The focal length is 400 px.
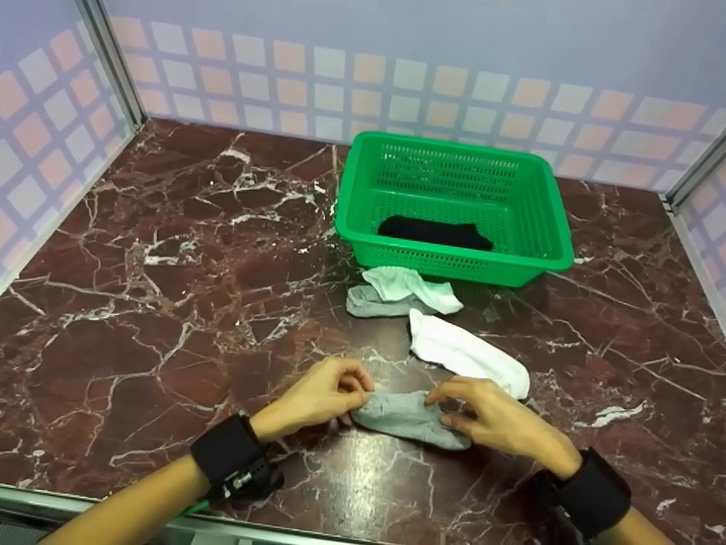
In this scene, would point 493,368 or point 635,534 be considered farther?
point 493,368

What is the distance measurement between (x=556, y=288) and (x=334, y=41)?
1.960ft

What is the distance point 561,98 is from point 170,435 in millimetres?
856

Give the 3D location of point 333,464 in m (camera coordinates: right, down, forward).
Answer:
(-0.035, 0.231, 0.473)

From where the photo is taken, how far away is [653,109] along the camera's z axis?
0.745 metres

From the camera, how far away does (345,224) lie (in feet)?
1.906

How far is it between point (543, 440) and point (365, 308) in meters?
0.292

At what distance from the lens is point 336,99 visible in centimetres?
82.4

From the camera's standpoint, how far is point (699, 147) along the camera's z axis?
0.793 metres

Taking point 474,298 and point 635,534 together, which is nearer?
point 635,534

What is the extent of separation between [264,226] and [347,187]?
0.582 ft

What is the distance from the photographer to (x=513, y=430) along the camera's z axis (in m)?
0.417

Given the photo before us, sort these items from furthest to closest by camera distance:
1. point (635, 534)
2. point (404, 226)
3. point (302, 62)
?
point (302, 62) → point (404, 226) → point (635, 534)

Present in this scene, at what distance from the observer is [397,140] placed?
726mm

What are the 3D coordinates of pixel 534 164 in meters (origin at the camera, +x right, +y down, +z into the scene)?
(0.306, -0.193, 0.706)

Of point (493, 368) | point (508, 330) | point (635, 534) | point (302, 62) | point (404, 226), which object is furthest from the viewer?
point (302, 62)

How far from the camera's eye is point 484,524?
17.55 inches

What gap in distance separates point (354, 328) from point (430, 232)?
0.712 feet

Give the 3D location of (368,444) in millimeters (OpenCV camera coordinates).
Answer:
(8, 214, 488)

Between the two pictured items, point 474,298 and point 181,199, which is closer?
point 474,298

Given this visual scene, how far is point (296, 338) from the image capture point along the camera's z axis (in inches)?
22.59

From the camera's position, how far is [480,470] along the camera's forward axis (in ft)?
1.571

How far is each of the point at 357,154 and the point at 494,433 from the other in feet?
1.562
